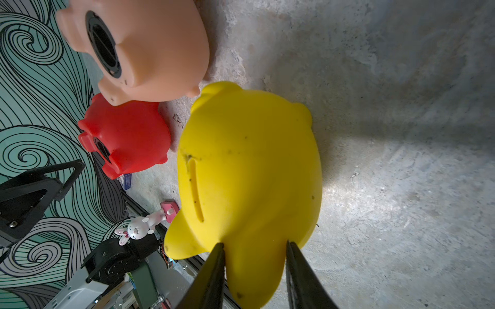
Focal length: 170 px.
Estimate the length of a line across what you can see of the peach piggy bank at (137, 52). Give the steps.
True span ≈ 11.1 cm
Edge pixels: (86, 52), (209, 52)
Apparent span = 209 - 86 = 123 px
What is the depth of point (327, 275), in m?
0.183
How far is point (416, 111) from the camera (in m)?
0.107
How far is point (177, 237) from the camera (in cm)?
11.0
